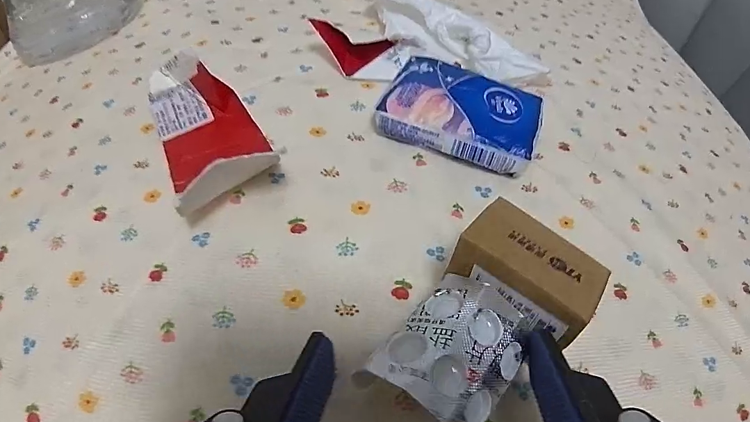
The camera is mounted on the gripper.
[request] Determine whether the blue wrapper located at [454, 111] is narrower than 20 centimetres.
A. No
B. Yes
[reply] B. Yes
[request] Is it the white tissue located at [446, 33] or the red-and-white torn packet located at [214, 145] that's closer to the camera?
A. the white tissue
B. the red-and-white torn packet
[reply] B. the red-and-white torn packet
